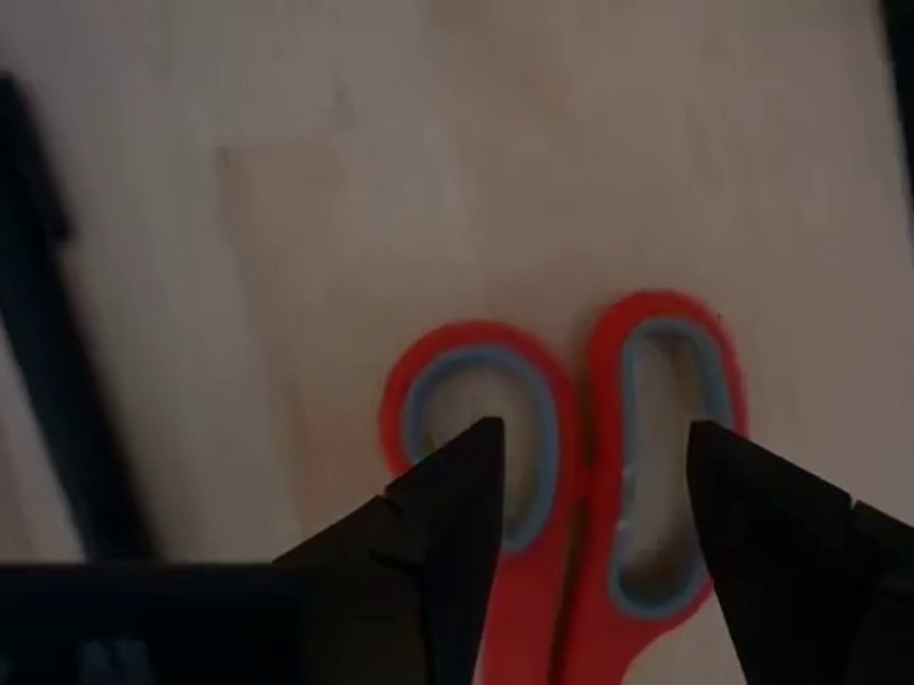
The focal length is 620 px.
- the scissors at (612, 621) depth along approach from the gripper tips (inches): 0.4
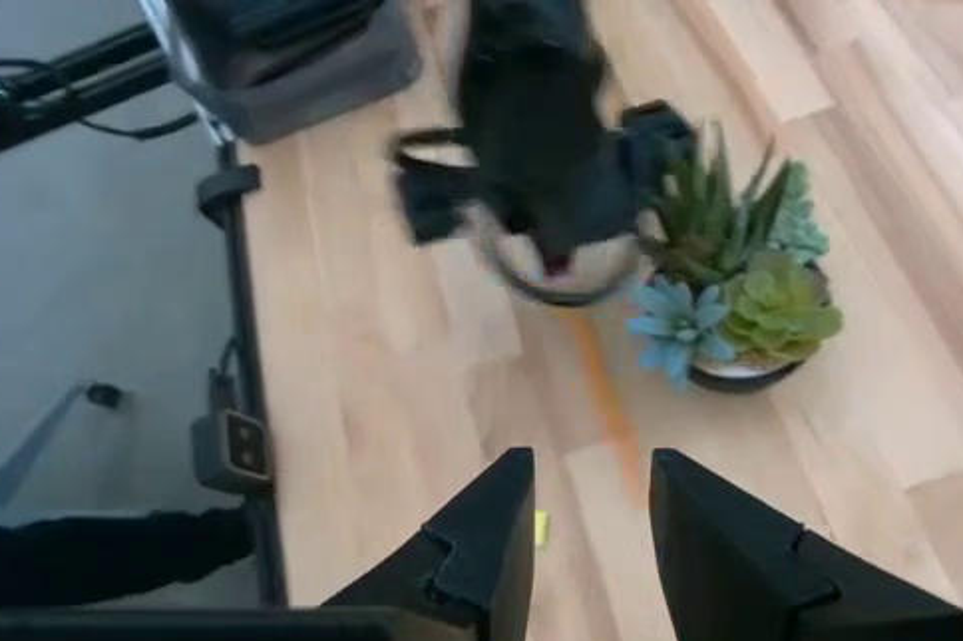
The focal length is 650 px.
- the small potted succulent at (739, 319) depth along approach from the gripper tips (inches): 9.3
